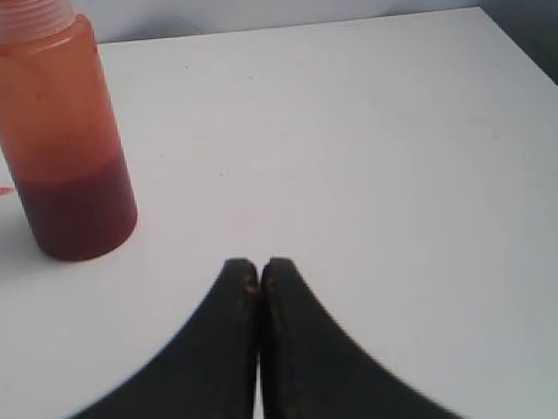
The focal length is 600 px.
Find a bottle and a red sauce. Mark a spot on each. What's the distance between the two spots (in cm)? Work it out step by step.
Bottle: at (32, 51), depth ≈ 31.9 cm
Red sauce: at (83, 216), depth ≈ 38.2 cm
Offset in the image plane ≈ 9.3 cm
Depth offset = 38.2 − 31.9 = 6.3 cm
Straight-line distance = √(offset in the image plane² + depth offset²) = √(9.3² + 6.3²) = 11.2 cm
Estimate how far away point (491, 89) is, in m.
0.543
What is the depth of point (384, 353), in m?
0.318
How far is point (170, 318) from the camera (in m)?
0.350
